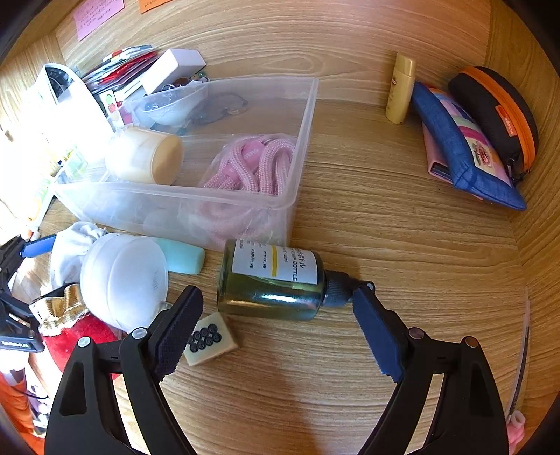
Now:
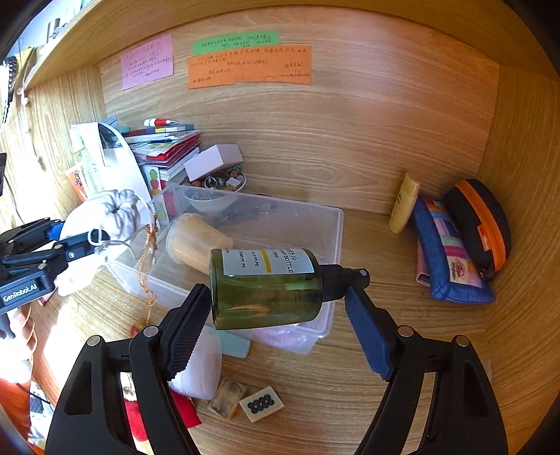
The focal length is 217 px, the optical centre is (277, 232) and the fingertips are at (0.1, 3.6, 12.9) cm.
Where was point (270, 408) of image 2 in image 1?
[216, 346]
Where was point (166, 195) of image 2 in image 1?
[124, 116]
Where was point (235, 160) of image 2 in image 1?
[194, 63]
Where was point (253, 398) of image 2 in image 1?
[195, 330]
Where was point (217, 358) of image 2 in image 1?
[158, 272]
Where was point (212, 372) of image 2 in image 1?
[151, 292]
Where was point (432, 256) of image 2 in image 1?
[446, 136]
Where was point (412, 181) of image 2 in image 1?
[407, 59]
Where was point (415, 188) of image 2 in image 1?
[411, 66]
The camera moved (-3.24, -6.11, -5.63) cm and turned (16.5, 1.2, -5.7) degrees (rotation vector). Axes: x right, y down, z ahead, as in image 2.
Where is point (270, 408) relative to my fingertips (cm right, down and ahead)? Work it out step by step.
Match in image 1: (216, 346)
Lens distortion: too large to triangulate
Depth by eye ≈ 14.3 cm
Right of the camera ≈ -0.5 cm
Down from the camera ≈ 15.3 cm
Offset = (right, down, depth) - fingertips = (-0.5, 15.3, 14.3) - (0.1, 3.6, 12.9) = (-0.6, 11.7, 1.4) cm
Would the fingertips close on that exact spot? no
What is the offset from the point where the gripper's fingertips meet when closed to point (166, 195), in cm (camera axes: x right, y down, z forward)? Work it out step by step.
Match in image 1: (124, 116)
Lens distortion: too large to triangulate
Depth by eye ≈ 29.4 cm
Right of the camera ≈ -16.8 cm
Down from the camera ≈ -5.7 cm
Offset = (right, down, depth) - fingertips = (-16.8, -5.7, 29.4) - (0.1, 3.6, 12.9) = (-16.9, -9.3, 16.5) cm
Would the fingertips close on that exact spot? no
